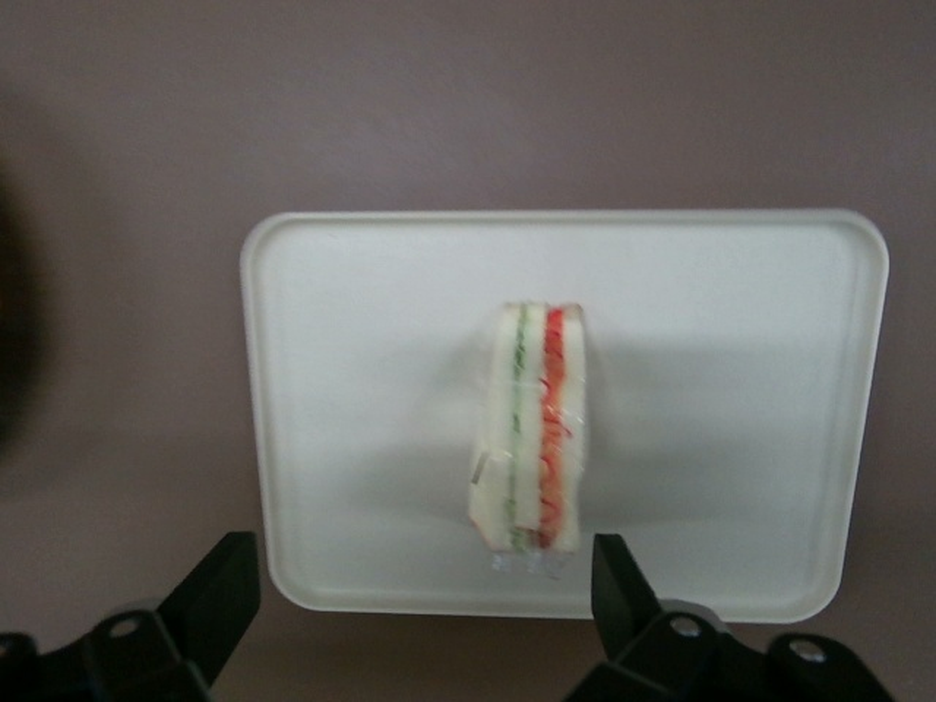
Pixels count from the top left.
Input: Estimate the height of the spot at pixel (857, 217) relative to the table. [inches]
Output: 0.0
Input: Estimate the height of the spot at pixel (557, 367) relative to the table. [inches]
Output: 1.4
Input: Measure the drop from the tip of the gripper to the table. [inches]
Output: 7.9
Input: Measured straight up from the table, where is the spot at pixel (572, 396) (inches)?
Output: 1.9
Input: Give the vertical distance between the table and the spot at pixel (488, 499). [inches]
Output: 2.6
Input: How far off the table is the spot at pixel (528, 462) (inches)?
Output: 2.6
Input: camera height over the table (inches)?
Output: 13.7
